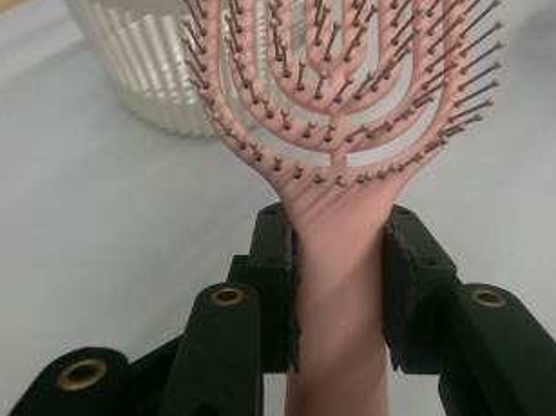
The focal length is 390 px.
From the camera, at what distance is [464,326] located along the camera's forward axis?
0.210ft

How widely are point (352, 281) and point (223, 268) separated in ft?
0.389

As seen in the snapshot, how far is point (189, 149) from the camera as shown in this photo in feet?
0.773

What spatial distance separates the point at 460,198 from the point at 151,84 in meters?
0.178

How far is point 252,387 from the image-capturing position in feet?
0.168

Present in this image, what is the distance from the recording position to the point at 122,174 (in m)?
0.227

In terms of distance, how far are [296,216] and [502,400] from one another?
5.2 cm

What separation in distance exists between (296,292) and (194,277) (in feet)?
0.384

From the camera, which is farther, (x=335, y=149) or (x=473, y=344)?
(x=335, y=149)

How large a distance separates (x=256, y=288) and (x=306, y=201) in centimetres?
2.2

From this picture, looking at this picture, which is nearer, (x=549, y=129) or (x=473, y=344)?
(x=473, y=344)

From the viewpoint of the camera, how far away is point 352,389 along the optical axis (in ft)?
0.276

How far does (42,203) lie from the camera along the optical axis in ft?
0.714

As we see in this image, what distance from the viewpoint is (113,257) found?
201 millimetres

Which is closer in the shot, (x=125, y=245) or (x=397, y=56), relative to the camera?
(x=397, y=56)

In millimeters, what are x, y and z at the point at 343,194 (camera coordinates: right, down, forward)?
(14, -3, 84)

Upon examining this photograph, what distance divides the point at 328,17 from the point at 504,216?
179mm

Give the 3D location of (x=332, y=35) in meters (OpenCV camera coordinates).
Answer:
(0.011, -0.035, 0.078)

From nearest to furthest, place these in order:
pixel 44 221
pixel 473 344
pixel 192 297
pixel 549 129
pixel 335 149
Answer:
pixel 473 344
pixel 335 149
pixel 192 297
pixel 44 221
pixel 549 129

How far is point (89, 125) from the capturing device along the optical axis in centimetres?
24.6

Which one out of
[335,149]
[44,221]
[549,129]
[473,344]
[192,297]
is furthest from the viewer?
[549,129]

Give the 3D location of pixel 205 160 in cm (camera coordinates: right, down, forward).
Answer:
(-4.2, -2.8, 23.2)

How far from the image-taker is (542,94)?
260 mm
